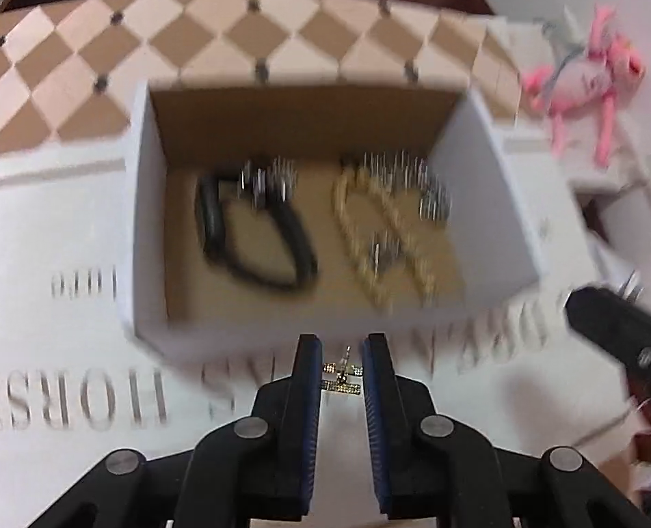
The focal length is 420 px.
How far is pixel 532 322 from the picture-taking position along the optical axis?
0.805 ft

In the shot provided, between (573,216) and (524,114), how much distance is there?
0.101 metres

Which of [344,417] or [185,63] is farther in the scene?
[185,63]

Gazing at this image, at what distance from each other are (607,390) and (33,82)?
0.480 m

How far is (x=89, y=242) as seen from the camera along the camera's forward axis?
0.699 ft

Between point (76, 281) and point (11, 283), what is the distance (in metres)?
0.045

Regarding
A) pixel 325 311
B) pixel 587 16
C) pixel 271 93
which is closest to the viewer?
pixel 271 93

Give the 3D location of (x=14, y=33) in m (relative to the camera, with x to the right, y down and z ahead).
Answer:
(-0.285, -0.200, 0.256)

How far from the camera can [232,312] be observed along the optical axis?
0.701 feet

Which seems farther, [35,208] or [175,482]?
[35,208]

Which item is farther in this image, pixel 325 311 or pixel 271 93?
pixel 325 311

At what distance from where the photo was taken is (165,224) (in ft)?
0.728

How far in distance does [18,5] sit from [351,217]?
1330 millimetres

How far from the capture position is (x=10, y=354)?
0.180 meters

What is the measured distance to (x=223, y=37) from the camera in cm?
28.7

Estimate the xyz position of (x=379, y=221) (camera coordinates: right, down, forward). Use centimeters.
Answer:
(3.3, -2.5, 24.9)

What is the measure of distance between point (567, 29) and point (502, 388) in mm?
848

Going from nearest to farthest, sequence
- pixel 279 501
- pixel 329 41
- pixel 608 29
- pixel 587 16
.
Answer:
pixel 279 501, pixel 329 41, pixel 608 29, pixel 587 16

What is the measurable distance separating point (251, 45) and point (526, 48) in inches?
28.44

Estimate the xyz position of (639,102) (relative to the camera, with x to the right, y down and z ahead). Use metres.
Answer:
(0.621, -0.311, 0.613)

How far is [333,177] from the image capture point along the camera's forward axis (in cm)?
25.5

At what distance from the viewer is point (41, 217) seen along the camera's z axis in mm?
211

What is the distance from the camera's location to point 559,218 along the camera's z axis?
0.926ft
